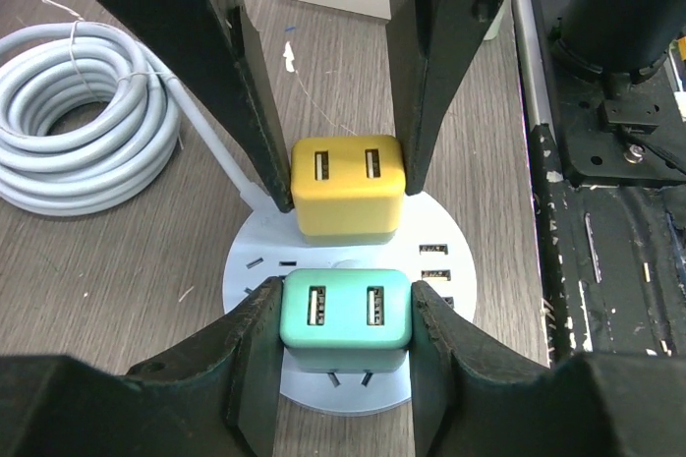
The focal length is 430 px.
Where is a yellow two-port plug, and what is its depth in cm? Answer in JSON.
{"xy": [347, 187], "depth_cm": 14.4}
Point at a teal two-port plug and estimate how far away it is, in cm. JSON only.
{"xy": [345, 310], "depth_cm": 12.8}
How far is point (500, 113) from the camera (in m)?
0.258
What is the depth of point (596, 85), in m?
0.255
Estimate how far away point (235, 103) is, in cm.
11.0
